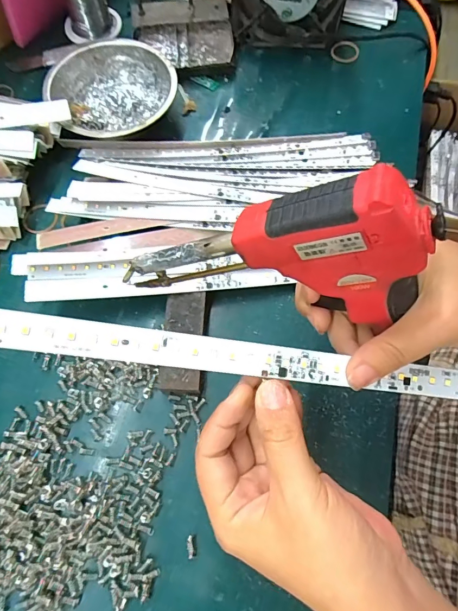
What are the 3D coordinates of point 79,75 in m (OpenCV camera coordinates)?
(-0.160, -0.245, 0.416)

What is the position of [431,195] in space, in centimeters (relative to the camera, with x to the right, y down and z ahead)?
(52.8, -28.7, 101.1)

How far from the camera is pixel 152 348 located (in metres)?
0.194

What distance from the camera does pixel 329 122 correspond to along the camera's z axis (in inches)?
16.33

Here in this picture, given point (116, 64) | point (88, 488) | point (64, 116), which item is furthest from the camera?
point (116, 64)

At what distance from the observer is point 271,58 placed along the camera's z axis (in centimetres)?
45.5

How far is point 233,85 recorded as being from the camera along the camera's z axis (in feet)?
1.435

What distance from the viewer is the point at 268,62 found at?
1.484 ft

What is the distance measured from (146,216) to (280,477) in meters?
0.248

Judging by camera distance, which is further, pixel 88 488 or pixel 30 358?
pixel 30 358

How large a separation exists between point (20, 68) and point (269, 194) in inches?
13.68

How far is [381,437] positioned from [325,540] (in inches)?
5.66

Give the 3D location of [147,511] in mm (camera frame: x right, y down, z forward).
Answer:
(-59, 150, 275)

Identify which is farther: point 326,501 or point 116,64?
point 116,64

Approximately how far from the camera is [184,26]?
1.487ft

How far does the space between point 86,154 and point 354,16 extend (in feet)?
1.192

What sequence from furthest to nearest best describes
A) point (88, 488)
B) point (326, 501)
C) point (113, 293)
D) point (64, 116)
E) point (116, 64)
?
point (116, 64)
point (64, 116)
point (113, 293)
point (88, 488)
point (326, 501)

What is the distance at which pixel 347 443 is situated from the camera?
0.295 m

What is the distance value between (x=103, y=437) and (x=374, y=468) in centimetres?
20.8

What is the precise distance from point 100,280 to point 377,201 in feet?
0.743

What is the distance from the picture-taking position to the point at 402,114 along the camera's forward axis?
41.9cm

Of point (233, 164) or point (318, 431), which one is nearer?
point (318, 431)

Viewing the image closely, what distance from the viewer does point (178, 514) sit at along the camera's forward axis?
0.278 meters
